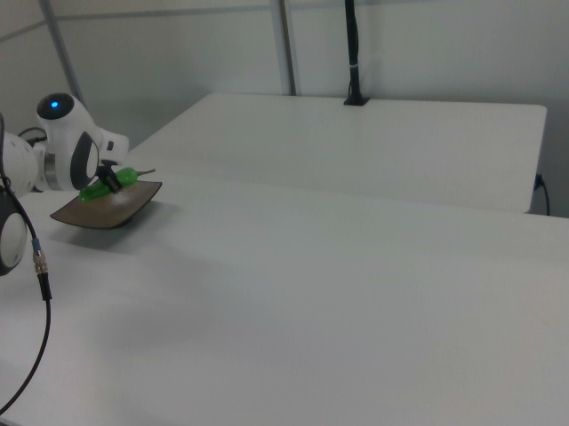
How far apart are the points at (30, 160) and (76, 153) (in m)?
0.22
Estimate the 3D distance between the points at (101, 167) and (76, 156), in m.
0.18
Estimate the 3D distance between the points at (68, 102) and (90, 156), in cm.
10.7
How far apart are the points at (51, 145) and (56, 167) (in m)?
0.04
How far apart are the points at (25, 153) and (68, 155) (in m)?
0.22
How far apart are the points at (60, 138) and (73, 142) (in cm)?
2.4
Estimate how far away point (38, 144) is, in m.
1.02
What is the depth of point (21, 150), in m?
0.79
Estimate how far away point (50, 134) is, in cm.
100.3
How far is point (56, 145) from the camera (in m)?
1.00
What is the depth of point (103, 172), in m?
1.21
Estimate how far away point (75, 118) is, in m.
1.01
